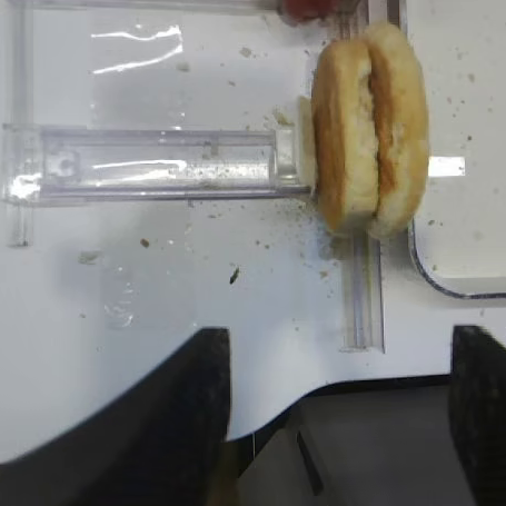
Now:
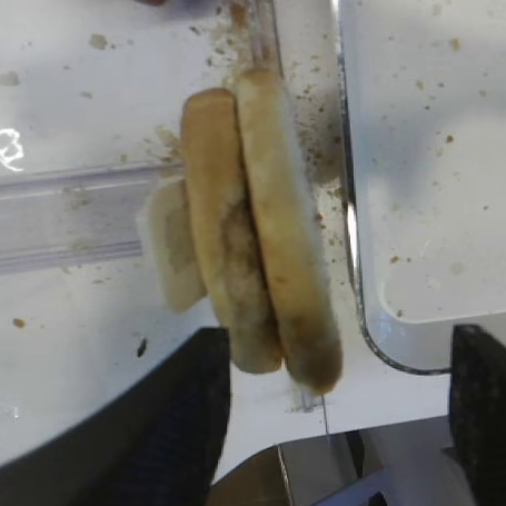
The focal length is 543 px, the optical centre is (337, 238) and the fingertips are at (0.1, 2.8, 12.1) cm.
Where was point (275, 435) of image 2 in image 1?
[327, 375]
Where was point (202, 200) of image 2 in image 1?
[347, 70]
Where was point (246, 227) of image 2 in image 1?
[370, 90]
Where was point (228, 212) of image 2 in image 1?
[363, 75]
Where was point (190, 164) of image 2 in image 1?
[337, 54]
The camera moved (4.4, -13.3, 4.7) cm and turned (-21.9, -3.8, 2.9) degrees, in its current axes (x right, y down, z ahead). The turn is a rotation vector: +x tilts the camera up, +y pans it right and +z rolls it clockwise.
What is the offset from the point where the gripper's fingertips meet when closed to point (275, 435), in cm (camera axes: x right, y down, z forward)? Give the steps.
In image 1: (327, 375)
Lens distortion: small
Without the rotation = (327, 375) rotated by (21.9, 3.8, -2.9) degrees = (365, 164)
Shift in y = 164 − 435 = -271 px
Pixels from centre = 164 − 238 = -74 px
Depth = (focal length × move down − pixels from centre × move ahead) ÷ shift = (543 × (-13.3) − (-74) × 4.7) ÷ (-271) = (-7221.9 − (-347.8)) ÷ (-271) = -6874.1 ÷ (-271) = 25.4 cm
Right of the camera = (x − centre x) × depth ÷ focal length = (275 − 337) × 25.4 ÷ 543 = -2.9 cm
Down from the camera = (y − centre y) × depth ÷ focal length = (435 − 238) × 25.4 ÷ 543 = 9.2 cm
From the fingertips = (right, down, depth) − fingertips = (-2.9, 9.2, 25.4) − (0.1, 2.8, 12.1) = (-3.0, 6.4, 13.3) cm
Between the fingers? no
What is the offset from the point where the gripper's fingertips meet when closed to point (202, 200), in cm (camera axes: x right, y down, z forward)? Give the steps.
In image 1: (347, 70)
Lens distortion: small
Without the rotation = (347, 70) rotated by (21.9, 3.8, -2.9) degrees = (373, -206)
Shift in y = -206 − 200 = -406 px
Pixels from centre = -206 − 238 = -444 px
Depth = (focal length × move down − pixels from centre × move ahead) ÷ shift = (543 × (-13.3) − (-444) × 4.7) ÷ (-406) = (-7221.9 − (-2086.8)) ÷ (-406) = -5135.1 ÷ (-406) = 12.6 cm
Right of the camera = (x − centre x) × depth ÷ focal length = (202 − 337) × 12.6 ÷ 543 = -3.1 cm
Down from the camera = (y − centre y) × depth ÷ focal length = (200 − 238) × 12.6 ÷ 543 = -0.9 cm
From the fingertips = (right, down, depth) − fingertips = (-3.1, -0.9, 12.6) − (0.1, 2.8, 12.1) = (-3.2, -3.7, 0.5) cm
Between the fingers? no
